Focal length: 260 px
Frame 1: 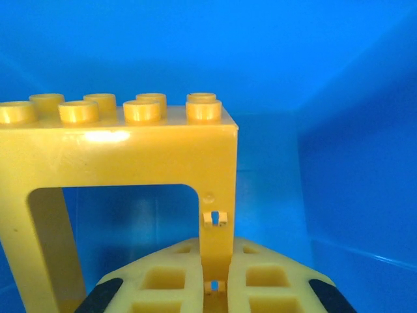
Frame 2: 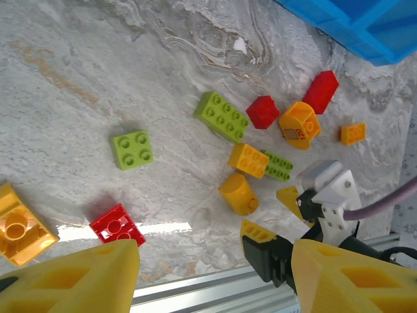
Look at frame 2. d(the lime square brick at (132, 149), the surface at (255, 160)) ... 15.8 cm
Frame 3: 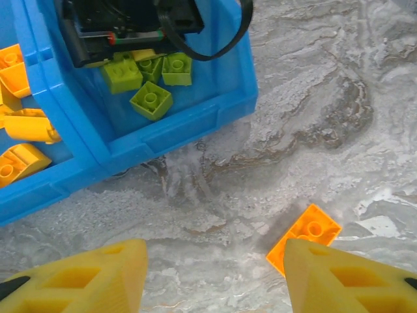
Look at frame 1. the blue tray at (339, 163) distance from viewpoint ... 11.7 cm
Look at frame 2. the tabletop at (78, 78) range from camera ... 22.0 cm
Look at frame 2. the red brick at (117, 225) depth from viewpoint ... 23.3 cm
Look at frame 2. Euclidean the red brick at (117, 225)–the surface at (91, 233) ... 3.2 cm
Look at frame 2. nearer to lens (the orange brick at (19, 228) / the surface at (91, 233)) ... The orange brick at (19, 228)
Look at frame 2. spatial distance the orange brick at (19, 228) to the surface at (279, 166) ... 30.3 cm
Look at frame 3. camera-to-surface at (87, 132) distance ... 19.2 cm
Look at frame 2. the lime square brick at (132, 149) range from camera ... 23.5 cm
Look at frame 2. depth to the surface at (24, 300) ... 5.8 cm
